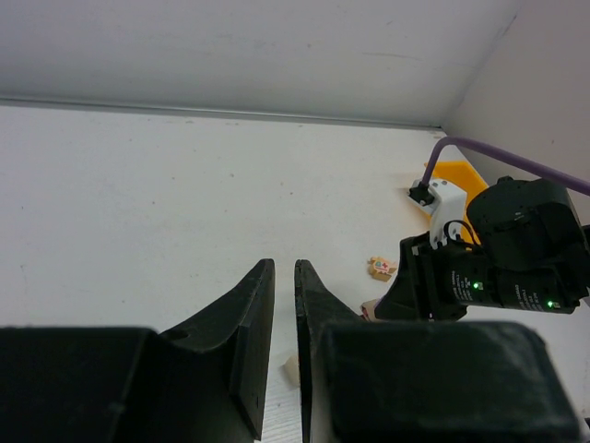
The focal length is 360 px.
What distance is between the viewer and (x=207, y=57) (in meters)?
0.662

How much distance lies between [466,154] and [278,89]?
53.9 cm

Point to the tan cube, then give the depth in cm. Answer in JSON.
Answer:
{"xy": [289, 371], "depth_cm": 42.5}

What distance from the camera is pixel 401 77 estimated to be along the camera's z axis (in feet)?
2.775

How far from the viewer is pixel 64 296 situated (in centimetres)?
40.7

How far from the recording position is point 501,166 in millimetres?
870

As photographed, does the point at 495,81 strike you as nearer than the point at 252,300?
No

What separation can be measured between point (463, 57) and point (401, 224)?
0.503 metres

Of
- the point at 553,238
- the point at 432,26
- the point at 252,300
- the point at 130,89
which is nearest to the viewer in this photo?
the point at 252,300

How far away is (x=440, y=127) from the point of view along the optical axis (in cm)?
102.1

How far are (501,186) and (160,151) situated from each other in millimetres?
509

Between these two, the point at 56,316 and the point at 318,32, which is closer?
the point at 56,316

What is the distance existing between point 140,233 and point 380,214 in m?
0.400

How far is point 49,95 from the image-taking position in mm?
617

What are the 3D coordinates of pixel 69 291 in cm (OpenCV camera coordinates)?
(-26.5, 7.5, 41.4)

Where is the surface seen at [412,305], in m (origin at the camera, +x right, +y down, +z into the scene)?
(0.123, 0.085, 0.386)

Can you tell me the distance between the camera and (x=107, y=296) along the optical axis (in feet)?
1.385

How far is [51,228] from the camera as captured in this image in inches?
17.93
